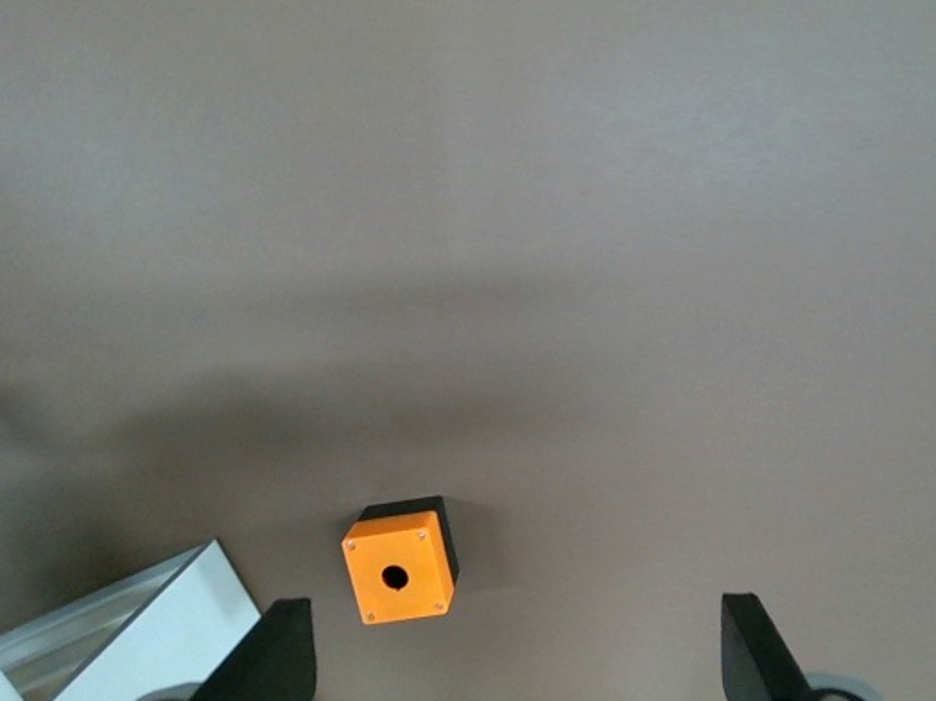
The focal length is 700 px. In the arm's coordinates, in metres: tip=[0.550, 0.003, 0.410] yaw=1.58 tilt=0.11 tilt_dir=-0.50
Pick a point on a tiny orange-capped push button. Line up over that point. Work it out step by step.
Tiny orange-capped push button: at (402, 562)
Spot straight below the gripper: (571, 322)
Gap right in the image: about -0.137 m
Gap up in the image: about -0.187 m
Image right, in the arm's axes = (cos(yaw), sin(yaw)) = (cos(1.58), sin(1.58)) = (-0.009, 1.000)
Image up, in the arm's axes = (-sin(yaw), cos(yaw)) = (-1.000, -0.009)
Move = gap right * image right + gap up * image up = -0.137 * (-0.009, 1.000) + (-0.187) * (-1.000, -0.009) = (0.188, -0.135) m
Goal = tip + move = (0.550, 0.003) + (0.188, -0.135) = (0.738, -0.132) m
Length of the move = sqrt(0.188^2 + (-0.135)^2) = 0.231 m
Lined up before moving (within 0.02 m)? 0.231 >= 0.02, so no
